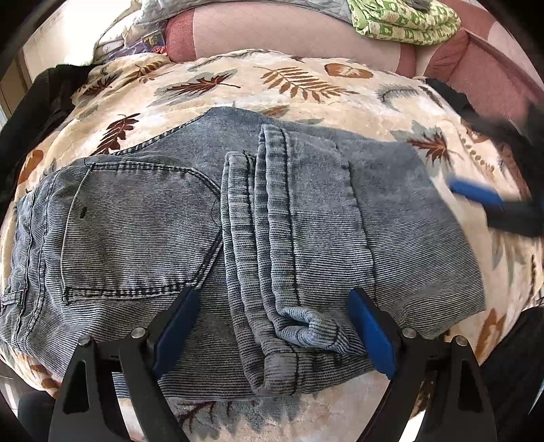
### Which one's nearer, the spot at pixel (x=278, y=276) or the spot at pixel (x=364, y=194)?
The spot at pixel (x=278, y=276)

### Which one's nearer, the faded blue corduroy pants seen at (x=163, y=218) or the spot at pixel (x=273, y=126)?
The faded blue corduroy pants seen at (x=163, y=218)

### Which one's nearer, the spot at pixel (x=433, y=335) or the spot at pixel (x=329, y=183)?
The spot at pixel (x=433, y=335)

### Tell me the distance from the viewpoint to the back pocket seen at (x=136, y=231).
About 11.7 centimeters

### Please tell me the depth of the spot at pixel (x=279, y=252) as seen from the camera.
About 12.0 centimeters

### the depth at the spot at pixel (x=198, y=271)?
About 11.7 centimeters

